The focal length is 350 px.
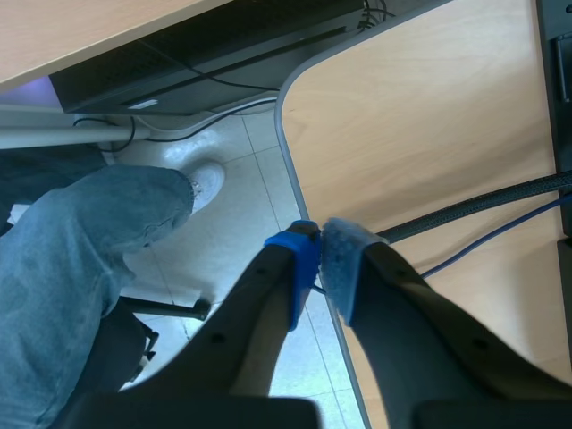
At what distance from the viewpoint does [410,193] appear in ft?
1.13

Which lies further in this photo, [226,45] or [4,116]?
[4,116]

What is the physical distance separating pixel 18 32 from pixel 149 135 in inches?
31.36

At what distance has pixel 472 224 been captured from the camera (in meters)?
0.35

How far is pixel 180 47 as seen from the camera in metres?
0.48

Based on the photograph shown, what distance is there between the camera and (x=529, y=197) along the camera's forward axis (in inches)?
13.22

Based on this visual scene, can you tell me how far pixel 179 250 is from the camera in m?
1.22

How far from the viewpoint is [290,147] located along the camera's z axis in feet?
1.13

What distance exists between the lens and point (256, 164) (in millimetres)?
1113

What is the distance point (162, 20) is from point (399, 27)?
228 mm

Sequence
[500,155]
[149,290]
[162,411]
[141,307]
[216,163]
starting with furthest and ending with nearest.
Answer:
[149,290] → [216,163] → [141,307] → [500,155] → [162,411]

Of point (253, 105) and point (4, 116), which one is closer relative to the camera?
point (4, 116)

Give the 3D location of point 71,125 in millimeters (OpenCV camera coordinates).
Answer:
(-483, -215, 774)

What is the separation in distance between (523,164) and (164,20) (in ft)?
1.23

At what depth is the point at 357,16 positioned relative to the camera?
49.6cm

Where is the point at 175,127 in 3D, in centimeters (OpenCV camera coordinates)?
(-35.8, -29.9, 110.7)

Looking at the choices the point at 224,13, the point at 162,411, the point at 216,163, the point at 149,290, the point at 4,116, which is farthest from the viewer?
the point at 149,290

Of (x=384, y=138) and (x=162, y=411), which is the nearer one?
(x=162, y=411)

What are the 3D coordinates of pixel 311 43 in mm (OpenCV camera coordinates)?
(37, -294, 575)

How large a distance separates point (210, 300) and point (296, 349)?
0.35 metres

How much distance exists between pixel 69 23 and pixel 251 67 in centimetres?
32.7

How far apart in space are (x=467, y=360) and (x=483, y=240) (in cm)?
32.9

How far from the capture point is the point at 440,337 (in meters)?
0.07
